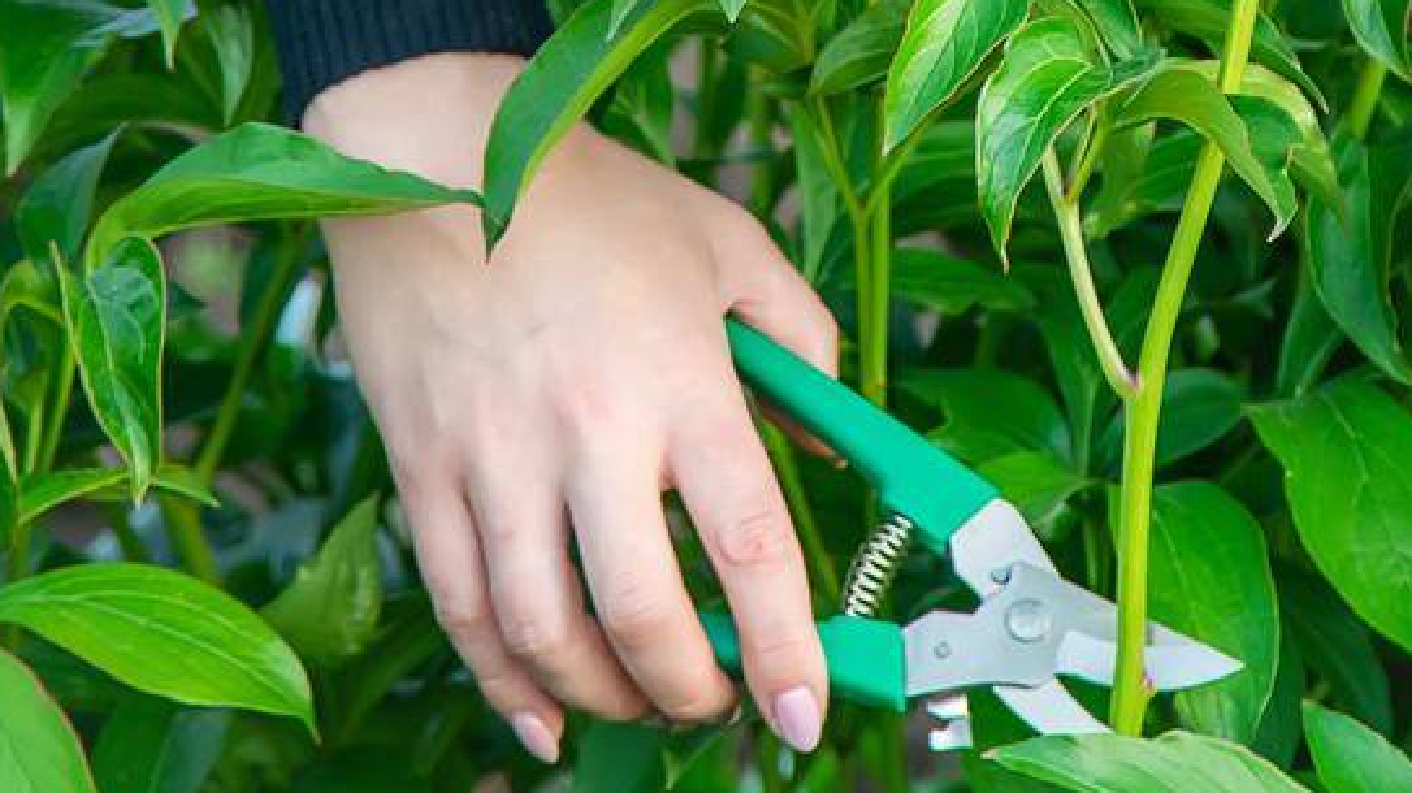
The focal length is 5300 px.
The physical width of the pruning shears comes out to 2.2 inches.
